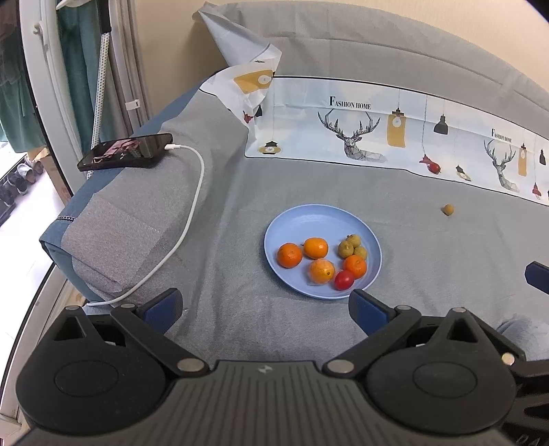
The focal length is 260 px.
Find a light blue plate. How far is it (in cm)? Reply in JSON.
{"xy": [304, 222], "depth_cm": 44.8}
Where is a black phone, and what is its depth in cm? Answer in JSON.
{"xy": [143, 151], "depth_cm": 30.7}
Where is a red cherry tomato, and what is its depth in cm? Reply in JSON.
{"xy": [343, 281], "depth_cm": 34.9}
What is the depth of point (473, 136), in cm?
59.3
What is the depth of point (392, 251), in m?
0.414
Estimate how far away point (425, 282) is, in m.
0.366
